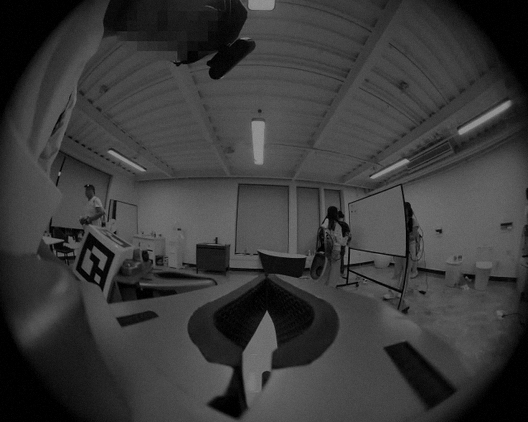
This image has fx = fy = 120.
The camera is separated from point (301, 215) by 4.10 m.
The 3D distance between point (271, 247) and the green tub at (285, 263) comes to 1.00 m.
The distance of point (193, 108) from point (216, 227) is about 3.21 m.
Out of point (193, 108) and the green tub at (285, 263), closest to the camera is point (193, 108).
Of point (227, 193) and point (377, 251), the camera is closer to point (377, 251).
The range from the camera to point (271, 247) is 3.84 m.
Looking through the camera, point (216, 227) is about 3.84 m away.
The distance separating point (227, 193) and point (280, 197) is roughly 1.78 m.
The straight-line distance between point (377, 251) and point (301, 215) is 2.61 m.
